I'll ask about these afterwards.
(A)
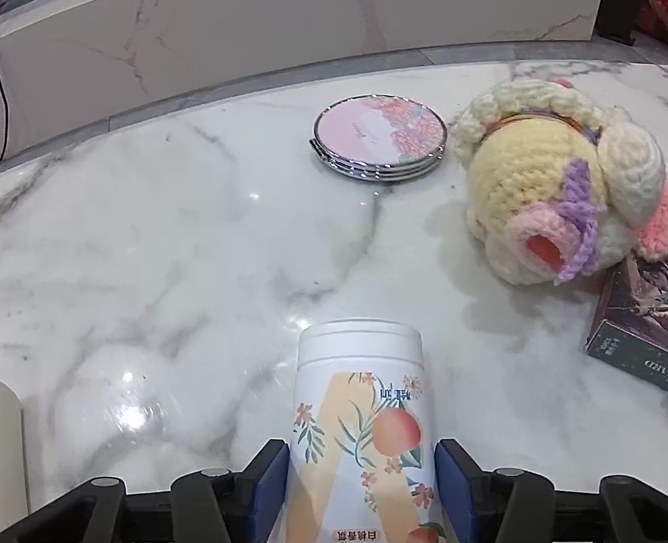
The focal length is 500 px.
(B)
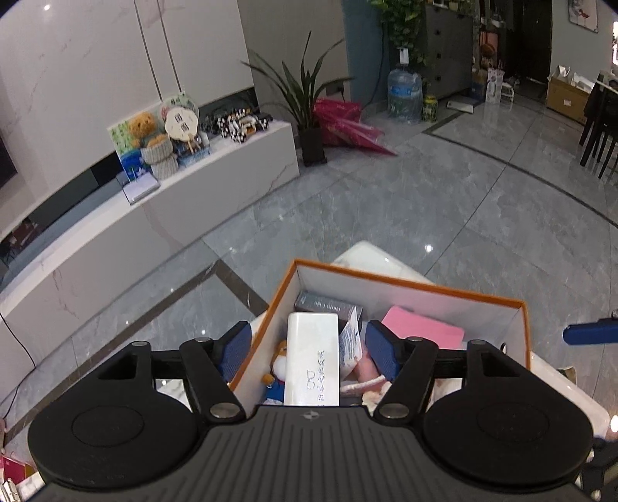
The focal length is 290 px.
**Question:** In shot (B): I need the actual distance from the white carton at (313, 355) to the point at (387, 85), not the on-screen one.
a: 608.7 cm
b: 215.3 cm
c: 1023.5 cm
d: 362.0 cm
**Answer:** b: 215.3 cm

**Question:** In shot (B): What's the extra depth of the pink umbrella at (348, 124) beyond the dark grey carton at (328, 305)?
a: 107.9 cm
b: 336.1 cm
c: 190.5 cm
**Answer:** a: 107.9 cm

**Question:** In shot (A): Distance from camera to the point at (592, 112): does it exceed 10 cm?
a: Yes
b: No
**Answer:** a: Yes

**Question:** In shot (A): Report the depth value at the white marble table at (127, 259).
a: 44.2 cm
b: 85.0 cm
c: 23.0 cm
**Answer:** c: 23.0 cm

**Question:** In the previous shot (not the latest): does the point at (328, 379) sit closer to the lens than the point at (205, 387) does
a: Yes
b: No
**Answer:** a: Yes

